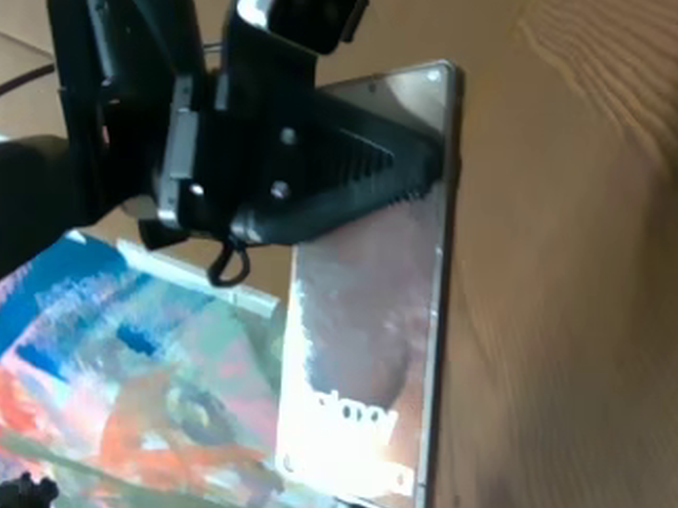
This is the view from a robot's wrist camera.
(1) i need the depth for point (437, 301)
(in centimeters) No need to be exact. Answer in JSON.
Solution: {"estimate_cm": 23}
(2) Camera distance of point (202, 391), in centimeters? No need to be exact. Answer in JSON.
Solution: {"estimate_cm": 107}
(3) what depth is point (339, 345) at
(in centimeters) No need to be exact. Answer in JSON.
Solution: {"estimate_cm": 27}
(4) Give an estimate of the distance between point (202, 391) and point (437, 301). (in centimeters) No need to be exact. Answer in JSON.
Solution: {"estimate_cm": 89}
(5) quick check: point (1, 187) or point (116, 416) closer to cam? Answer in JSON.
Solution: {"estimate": "point (1, 187)"}
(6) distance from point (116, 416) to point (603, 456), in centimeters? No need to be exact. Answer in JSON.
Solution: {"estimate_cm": 93}
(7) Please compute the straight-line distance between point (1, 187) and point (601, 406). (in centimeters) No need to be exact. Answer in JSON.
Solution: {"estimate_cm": 32}
